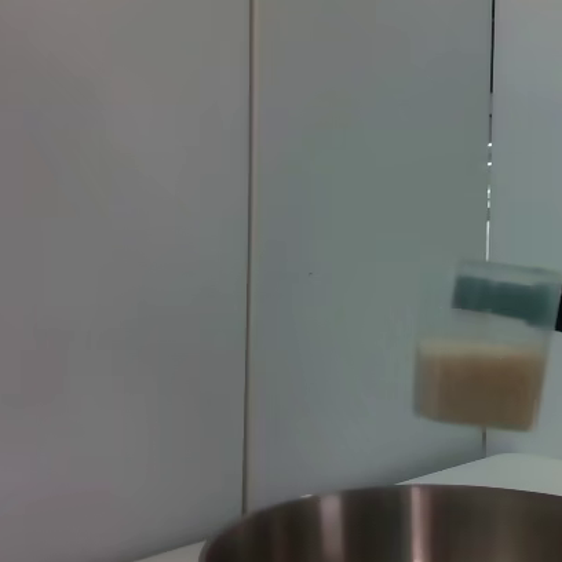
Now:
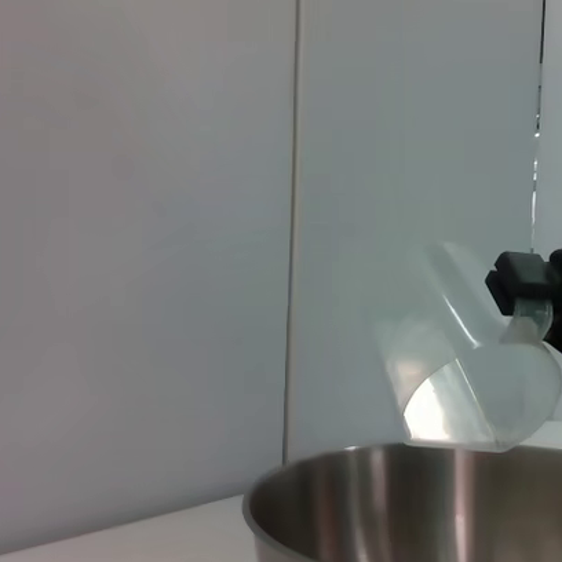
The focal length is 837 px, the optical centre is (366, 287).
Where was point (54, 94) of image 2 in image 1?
[3, 145]
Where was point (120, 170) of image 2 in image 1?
[71, 217]
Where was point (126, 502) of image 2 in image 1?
[82, 552]
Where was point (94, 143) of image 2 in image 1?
[44, 192]
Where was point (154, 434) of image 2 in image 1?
[111, 482]
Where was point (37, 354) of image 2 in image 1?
out of view
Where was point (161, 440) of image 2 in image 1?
[118, 487]
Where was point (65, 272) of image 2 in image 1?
[16, 322]
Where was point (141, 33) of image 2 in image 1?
[90, 81]
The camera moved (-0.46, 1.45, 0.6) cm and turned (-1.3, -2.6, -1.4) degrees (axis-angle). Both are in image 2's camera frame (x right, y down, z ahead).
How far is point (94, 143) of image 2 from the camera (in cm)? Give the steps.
Same point in image 1: (44, 192)
Lens distortion: small
With the camera's turn undone = (44, 192) rotated by (1.3, 2.6, 1.4) degrees = (89, 167)
Shift in y = 167 - 143 = 24 px
Pixels from centre = 167 - 287 = -120 px
Depth = (focal length × move down - pixels from centre × move ahead) / shift = (837 × 1.45 - (-120) × 0.6) / 24 = (1213.65 - (-72)) / 24 = 1285.65 / 24 = 53.6 cm
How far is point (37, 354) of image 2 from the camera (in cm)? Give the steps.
Same point in image 1: out of view, so can't triangulate
Estimated depth ≈ 52.2 cm
